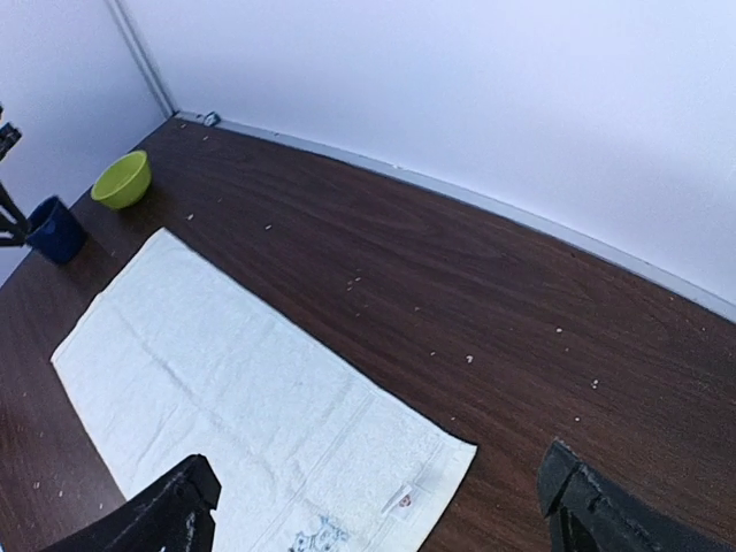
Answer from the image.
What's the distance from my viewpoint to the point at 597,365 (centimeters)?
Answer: ~29.0 centimeters
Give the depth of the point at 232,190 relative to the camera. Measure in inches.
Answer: ~20.3 inches
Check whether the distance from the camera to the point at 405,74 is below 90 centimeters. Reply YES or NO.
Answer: YES
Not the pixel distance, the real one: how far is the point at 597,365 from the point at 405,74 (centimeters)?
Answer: ~33.8 centimeters
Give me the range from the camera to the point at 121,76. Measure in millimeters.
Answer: ~647 millimeters
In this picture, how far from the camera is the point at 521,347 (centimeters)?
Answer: ~31.5 centimeters
